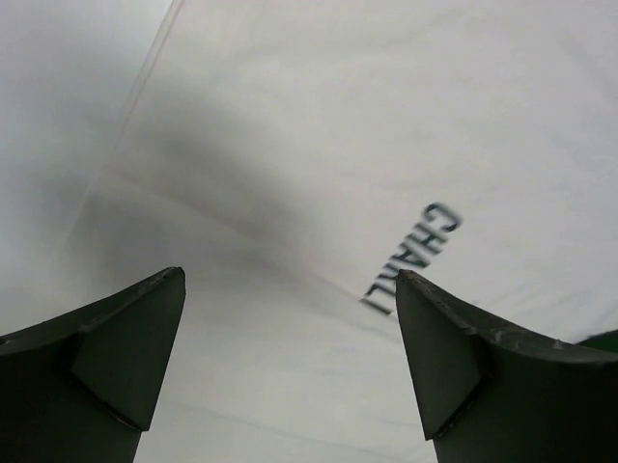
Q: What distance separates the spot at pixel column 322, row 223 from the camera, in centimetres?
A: 24.0 cm
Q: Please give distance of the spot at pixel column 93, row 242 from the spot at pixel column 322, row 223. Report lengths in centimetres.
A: 13.5 cm
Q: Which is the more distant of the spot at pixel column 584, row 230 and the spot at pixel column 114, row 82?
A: The spot at pixel column 584, row 230
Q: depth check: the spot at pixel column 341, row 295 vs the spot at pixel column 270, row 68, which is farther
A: The spot at pixel column 341, row 295
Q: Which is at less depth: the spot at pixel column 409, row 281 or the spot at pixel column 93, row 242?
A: The spot at pixel column 409, row 281
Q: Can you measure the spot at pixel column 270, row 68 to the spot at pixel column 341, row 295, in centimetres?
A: 15.4 cm
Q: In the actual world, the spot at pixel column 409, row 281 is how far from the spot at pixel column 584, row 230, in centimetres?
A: 24.1 cm
